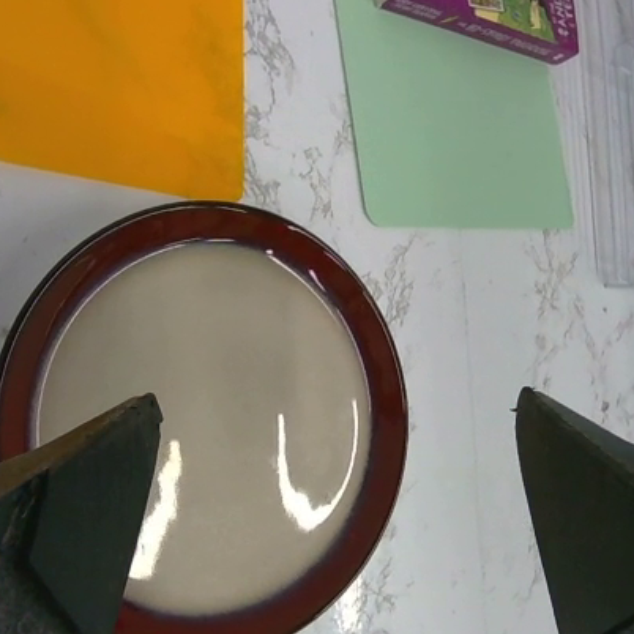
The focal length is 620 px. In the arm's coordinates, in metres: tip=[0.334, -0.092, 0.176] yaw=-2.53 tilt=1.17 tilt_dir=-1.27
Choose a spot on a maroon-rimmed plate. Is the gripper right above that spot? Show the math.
Maroon-rimmed plate: pixel (223, 423)
Going straight down, the gripper lands at: (133, 428)
Offset right in the image ~ 0.043 m
Offset up in the image ~ 0.003 m
Image right, in the arm's axes = (cos(yaw), sin(yaw)) = (cos(-2.53), sin(-2.53)) = (-0.819, -0.574)
Image up, in the arm's axes = (-sin(yaw), cos(yaw)) = (0.574, -0.819)
Move = offset right * image right + offset up * image up = 0.043 * (-0.819, -0.574) + 0.003 * (0.574, -0.819) = (-0.033, -0.027) m
Target = tip + move = (0.334, -0.092) + (-0.033, -0.027) = (0.301, -0.119) m
Distance to move = sqrt((-0.033)**2 + (-0.027)**2) = 0.043 m
Lined up (within 0.02 m)? 0.043 >= 0.02, so no
